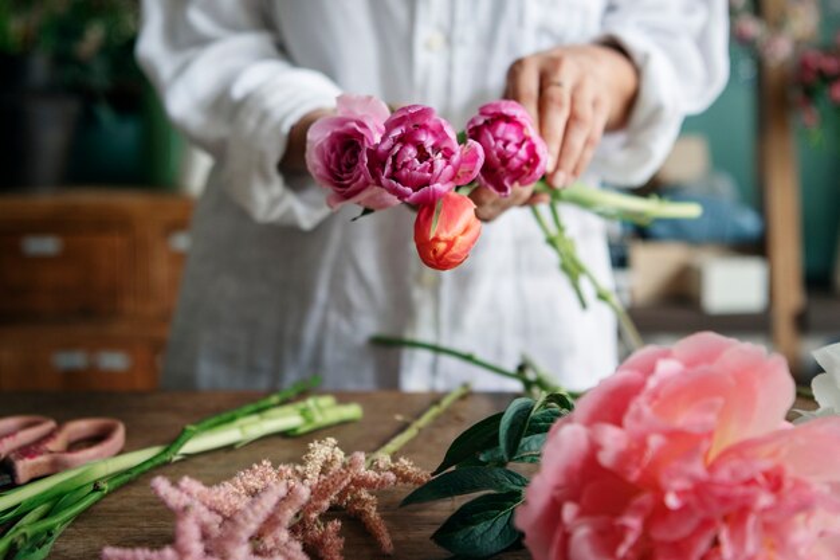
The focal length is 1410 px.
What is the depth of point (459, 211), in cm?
88.1
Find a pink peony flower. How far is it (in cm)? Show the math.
Pixel: (422, 156)
Endpoints: (368, 148), (481, 165)
Size in the image = √((481 - 368)² + (165 - 148)²) = 114 px
Actual size ≈ 7.1 cm
Depth = focal length · actual size / size in the image = 1410 · 7.1 / 114 = 87.8 cm
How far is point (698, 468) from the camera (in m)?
0.715
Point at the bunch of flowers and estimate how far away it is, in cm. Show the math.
Pixel: (451, 172)
Endpoints: (309, 132), (698, 215)
Size in the image = √((698 - 309)² + (215 - 132)²) = 398 px
Actual size ≈ 26.1 cm
Depth = focal length · actual size / size in the image = 1410 · 26.1 / 398 = 92.5 cm
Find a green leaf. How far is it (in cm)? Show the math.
Pixel: (466, 484)
Endpoints: (403, 500), (526, 478)
Size in the image = √((526 - 403)² + (500 - 478)²) = 125 px
Actual size ≈ 7.5 cm
Depth = focal length · actual size / size in the image = 1410 · 7.5 / 125 = 84.6 cm
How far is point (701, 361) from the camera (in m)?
0.754
